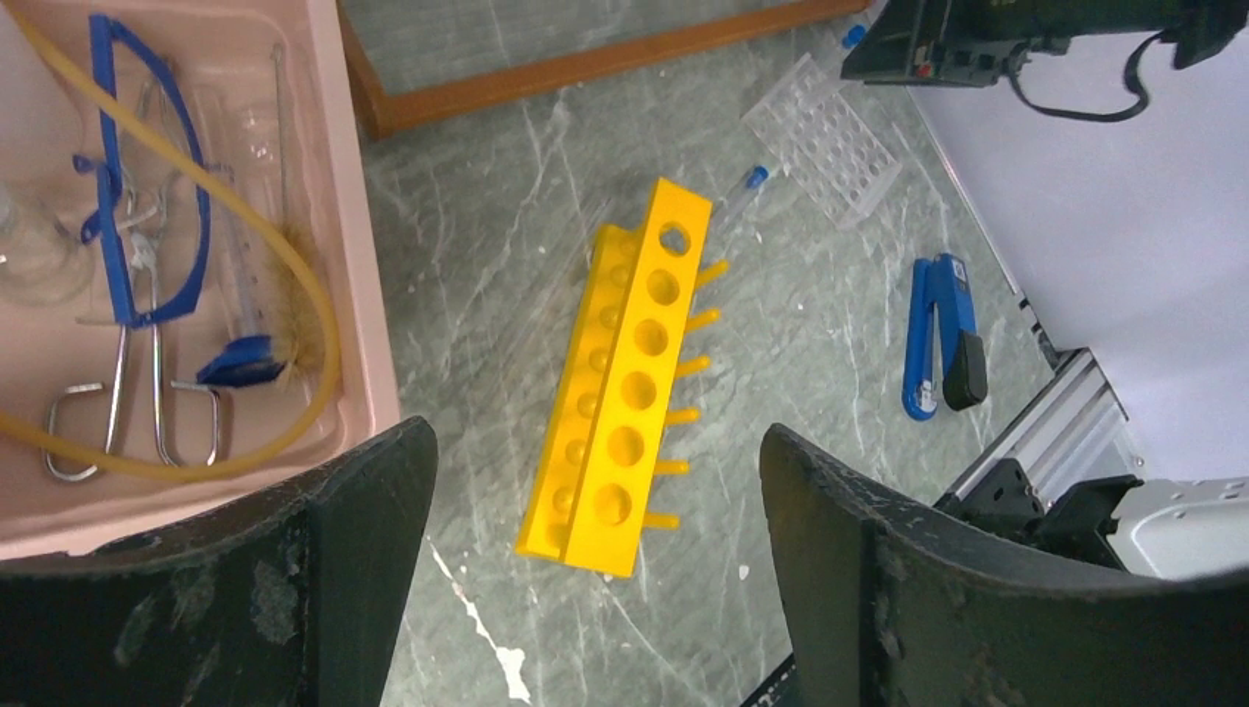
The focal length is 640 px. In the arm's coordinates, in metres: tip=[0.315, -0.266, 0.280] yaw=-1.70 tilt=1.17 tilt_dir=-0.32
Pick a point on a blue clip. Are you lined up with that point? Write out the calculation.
Blue clip: at (111, 33)
Where the gripper would land, going straight down: (433, 480)
Error right in the image ≈ -0.180 m
Error up in the image ≈ 0.205 m
Image right, in the arm's axes = (cos(yaw), sin(yaw)) = (cos(-1.70), sin(-1.70)) = (-0.129, -0.992)
Image up, in the arm's axes = (-sin(yaw), cos(yaw)) = (0.992, -0.129)
Move = error right × image right + error up × image up = -0.180 × (-0.129, -0.992) + 0.205 × (0.992, -0.129) = (0.227, 0.152) m
Goal = tip + move = (0.315, -0.266) + (0.227, 0.152) = (0.542, -0.114) m
Distance to move = √(0.227² + 0.152²) = 0.273 m
Lined up (within 0.02 m)? 0.273 ≥ 0.02, so no
